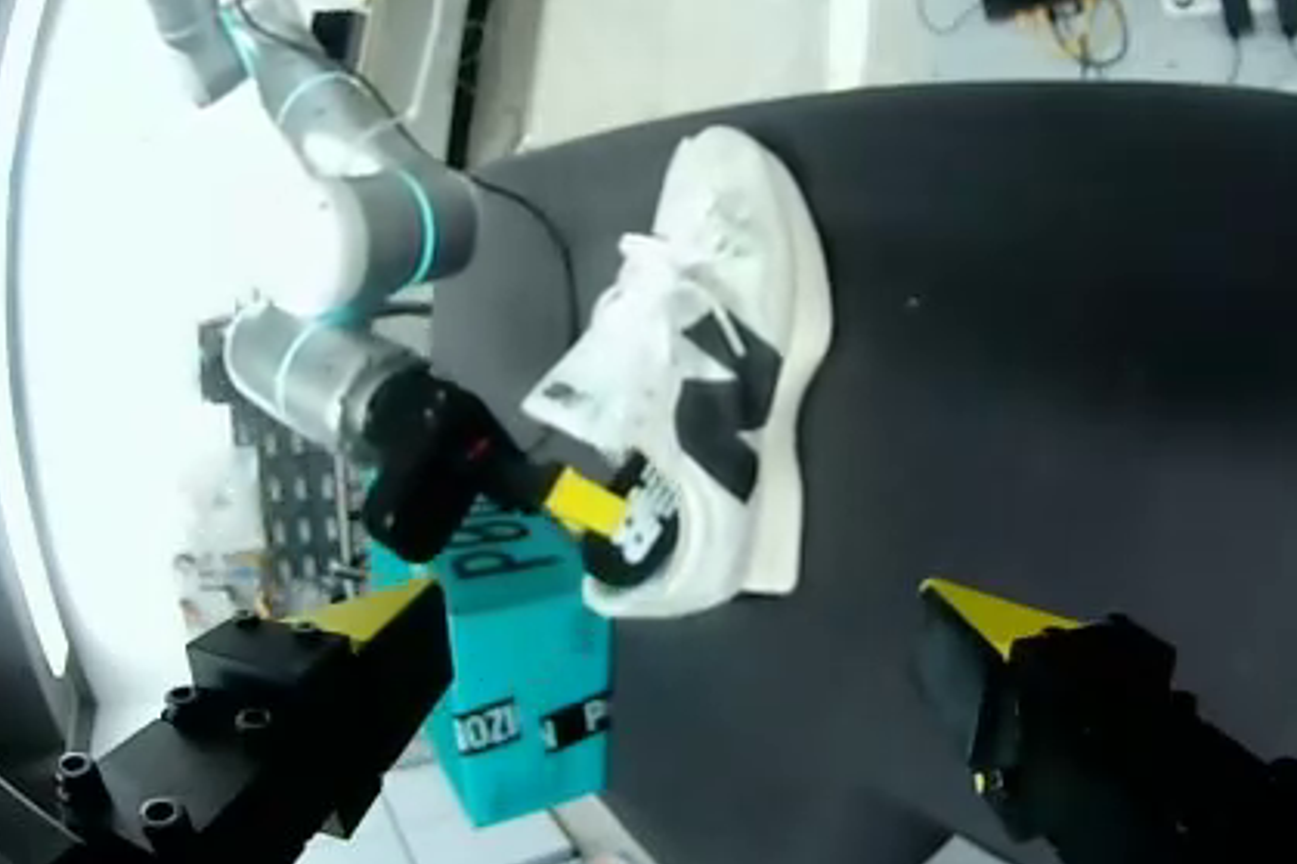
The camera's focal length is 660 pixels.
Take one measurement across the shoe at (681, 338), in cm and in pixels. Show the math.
Real size ~ 28.2 cm
Edges: (643, 614), (711, 127)
Size in the image = sqrt((711 - 643)**2 + (614 - 127)**2) = 492 px
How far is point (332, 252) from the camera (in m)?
0.411
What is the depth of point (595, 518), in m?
0.356
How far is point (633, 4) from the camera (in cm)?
195.2
